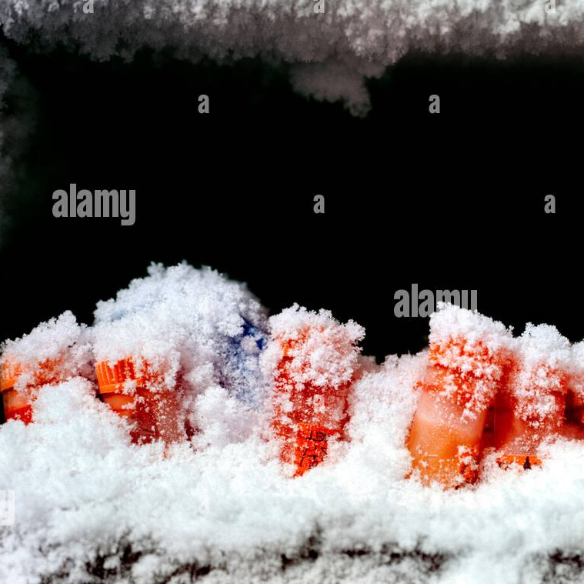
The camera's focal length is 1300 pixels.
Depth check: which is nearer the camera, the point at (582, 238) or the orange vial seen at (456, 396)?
The orange vial seen at (456, 396)
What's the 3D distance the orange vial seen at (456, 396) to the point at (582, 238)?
2.1 in
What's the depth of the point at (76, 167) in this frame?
9.3 in
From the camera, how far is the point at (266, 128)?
9.5 in
